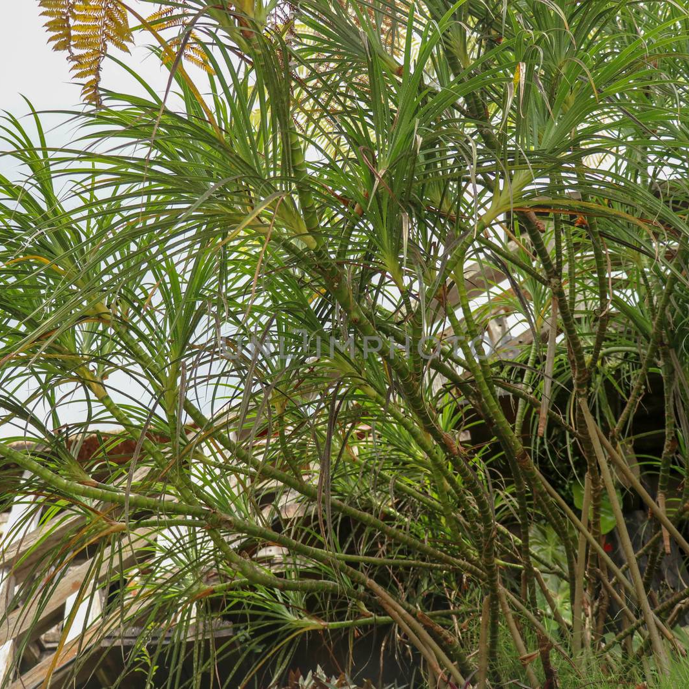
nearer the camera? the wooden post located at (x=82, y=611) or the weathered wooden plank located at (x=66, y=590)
the weathered wooden plank
